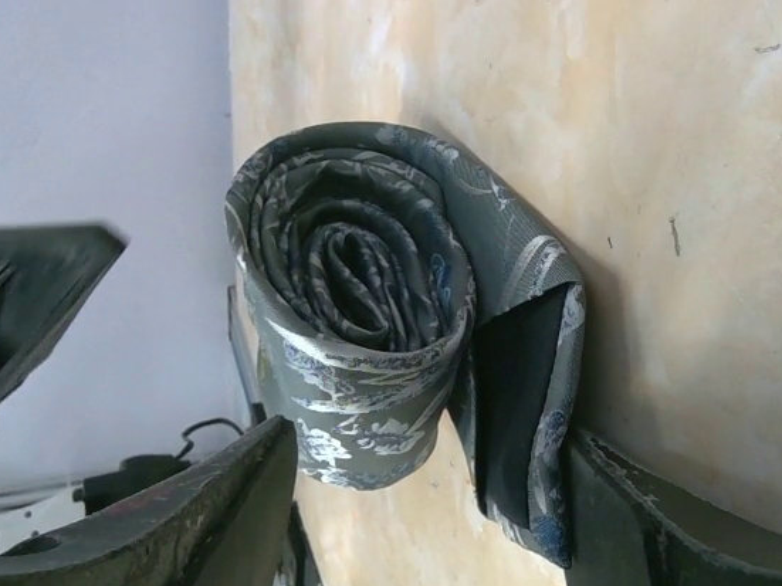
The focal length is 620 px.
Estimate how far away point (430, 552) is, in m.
0.24
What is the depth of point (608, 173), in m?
0.12
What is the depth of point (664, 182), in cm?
11.2
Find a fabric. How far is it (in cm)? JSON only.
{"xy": [413, 288], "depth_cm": 16.9}
